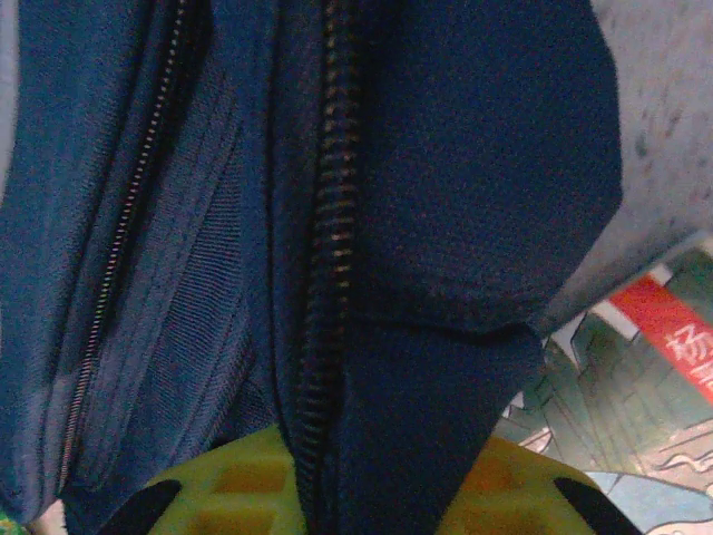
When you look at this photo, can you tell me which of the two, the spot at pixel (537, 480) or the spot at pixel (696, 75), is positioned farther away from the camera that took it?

spot at pixel (696, 75)

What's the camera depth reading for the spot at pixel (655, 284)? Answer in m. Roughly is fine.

0.10

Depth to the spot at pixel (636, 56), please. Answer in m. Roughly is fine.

0.11

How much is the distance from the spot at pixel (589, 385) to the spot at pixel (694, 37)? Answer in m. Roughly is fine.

0.09

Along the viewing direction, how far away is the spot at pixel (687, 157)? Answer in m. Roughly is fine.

0.11

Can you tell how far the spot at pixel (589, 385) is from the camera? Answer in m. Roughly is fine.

0.12

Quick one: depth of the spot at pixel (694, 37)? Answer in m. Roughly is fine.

0.10

